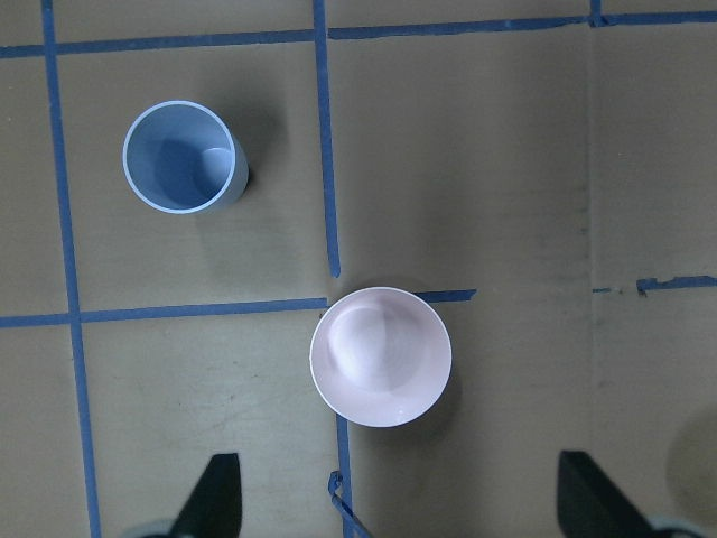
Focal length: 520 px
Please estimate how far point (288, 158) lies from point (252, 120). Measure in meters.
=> 0.046 meters
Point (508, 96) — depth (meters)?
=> 0.463 meters
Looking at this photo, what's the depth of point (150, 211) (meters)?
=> 0.468 meters
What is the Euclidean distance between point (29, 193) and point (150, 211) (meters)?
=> 0.109 meters
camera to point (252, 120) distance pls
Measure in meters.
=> 0.463 meters
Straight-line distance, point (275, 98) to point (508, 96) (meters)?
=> 0.208 meters
